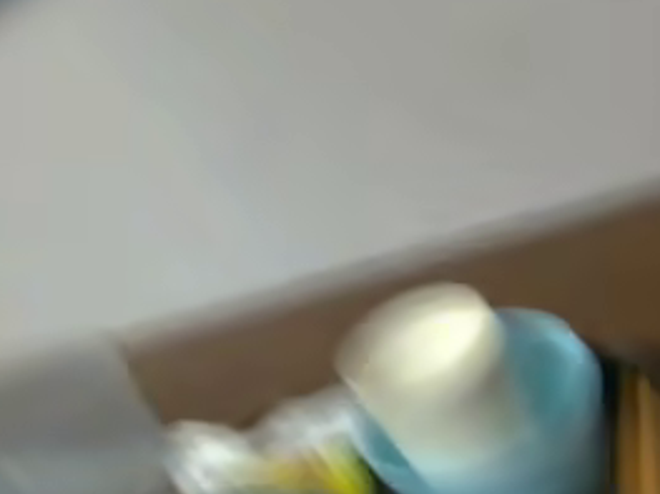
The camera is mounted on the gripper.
i need the depth for the pale-blue cup seen at x=510, y=485
Use centimeters.

36.4

Guess how far point x=184, y=89 is from the lens. Use centimeters.

70.1

Would you say point x=455, y=21 is behind point x=202, y=184, depth-wise, from the camera's view? Answer yes or no.

No.

For my depth test, please say which of point x=69, y=159 and point x=360, y=31 is the farther object.

point x=69, y=159

i need the depth for point x=292, y=136
Use centimeters.

68.9

Find the distance between point x=490, y=176 and the camera. Use centimeters.

64.9

